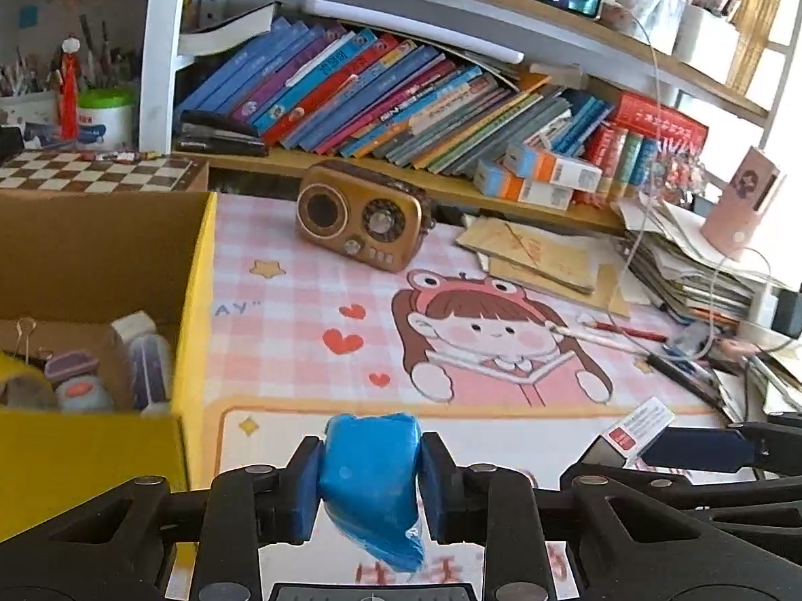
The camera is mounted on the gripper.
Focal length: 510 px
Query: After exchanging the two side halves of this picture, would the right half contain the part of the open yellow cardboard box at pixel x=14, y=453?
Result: yes
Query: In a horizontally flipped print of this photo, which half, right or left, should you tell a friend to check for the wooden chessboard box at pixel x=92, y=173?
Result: right
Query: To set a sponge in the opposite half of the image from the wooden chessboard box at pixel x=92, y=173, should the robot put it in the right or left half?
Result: right
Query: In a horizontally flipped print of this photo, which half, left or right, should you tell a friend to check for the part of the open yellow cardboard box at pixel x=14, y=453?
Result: right
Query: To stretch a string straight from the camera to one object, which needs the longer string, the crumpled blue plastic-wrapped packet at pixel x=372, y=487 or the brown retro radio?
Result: the brown retro radio
